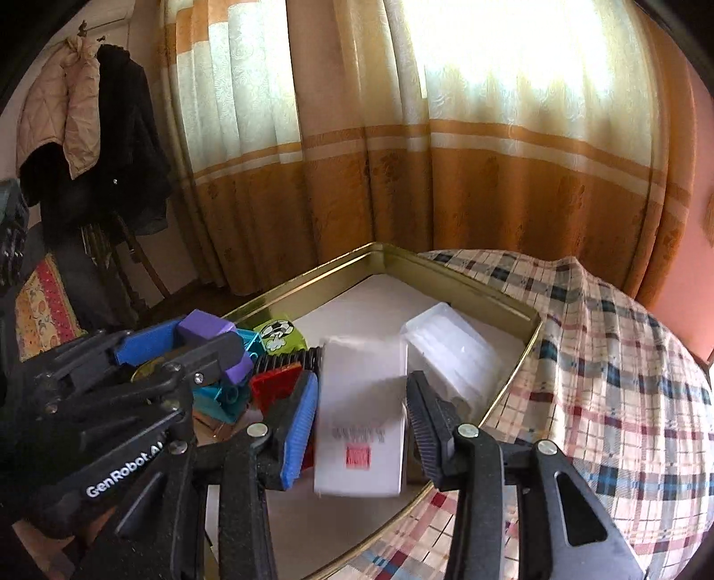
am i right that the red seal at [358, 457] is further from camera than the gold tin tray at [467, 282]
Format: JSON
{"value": false}

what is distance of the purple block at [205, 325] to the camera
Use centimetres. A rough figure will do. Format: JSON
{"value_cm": 13}

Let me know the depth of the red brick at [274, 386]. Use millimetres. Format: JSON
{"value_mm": 144}

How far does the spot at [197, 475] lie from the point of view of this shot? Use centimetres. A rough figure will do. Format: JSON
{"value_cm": 6}

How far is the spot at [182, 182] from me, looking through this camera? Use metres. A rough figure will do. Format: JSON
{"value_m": 1.11}

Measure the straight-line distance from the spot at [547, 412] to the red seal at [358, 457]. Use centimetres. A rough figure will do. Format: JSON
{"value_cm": 16}

